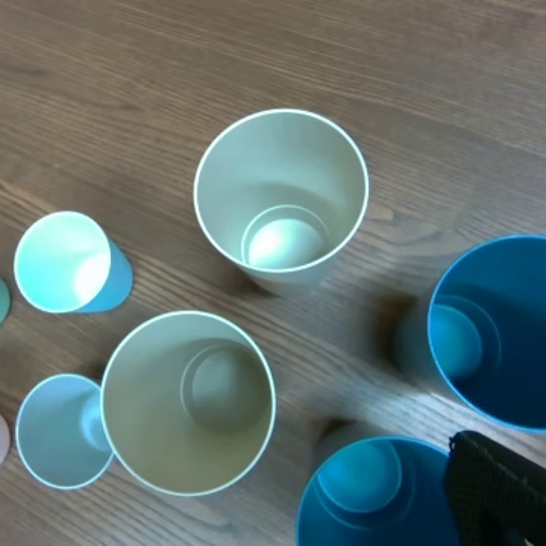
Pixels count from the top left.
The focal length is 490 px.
how far left-right is the blue cup seen at x=522, y=334 relative to the hand
Measure in inches. 7.7 inches to the right
How far forward must the end effector still travel before its fingertips come level with the blue cup seen at x=522, y=334? Measure in inches. 7.4 inches
